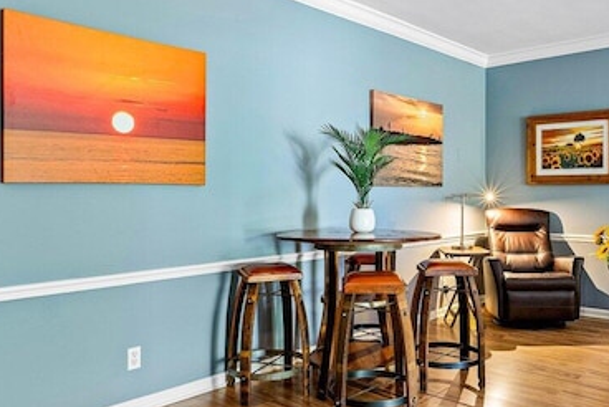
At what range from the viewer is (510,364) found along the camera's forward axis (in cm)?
352

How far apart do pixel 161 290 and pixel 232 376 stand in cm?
65

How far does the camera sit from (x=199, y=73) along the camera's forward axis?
3.22 metres

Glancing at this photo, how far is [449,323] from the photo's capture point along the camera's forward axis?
4727 millimetres

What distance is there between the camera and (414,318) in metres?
3.31

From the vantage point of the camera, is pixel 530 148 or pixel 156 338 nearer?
pixel 156 338

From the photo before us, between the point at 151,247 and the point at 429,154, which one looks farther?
the point at 429,154

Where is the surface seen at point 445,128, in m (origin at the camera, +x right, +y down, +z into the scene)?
(1.33, -0.70, 5.05)

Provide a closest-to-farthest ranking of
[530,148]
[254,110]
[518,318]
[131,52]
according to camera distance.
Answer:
[131,52]
[254,110]
[518,318]
[530,148]

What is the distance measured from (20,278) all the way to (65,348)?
0.39 meters

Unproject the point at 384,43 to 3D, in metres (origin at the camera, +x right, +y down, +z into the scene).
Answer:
(0.66, -1.28, 4.42)

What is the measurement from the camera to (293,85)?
3.73m

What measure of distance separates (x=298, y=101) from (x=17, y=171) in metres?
1.76

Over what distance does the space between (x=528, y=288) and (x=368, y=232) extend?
6.23 ft

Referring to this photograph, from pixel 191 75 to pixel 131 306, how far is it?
1285 mm

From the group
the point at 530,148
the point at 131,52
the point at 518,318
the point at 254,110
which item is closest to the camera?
the point at 131,52

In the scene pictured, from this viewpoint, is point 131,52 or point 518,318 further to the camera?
point 518,318

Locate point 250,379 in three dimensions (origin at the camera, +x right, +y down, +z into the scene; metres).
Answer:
(-0.28, 0.97, 3.10)

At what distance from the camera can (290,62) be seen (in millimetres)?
3711

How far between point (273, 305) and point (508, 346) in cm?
180

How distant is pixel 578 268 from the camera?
4.44 metres

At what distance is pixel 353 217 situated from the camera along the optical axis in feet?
11.0

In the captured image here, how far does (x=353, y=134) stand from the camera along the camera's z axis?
4140 millimetres
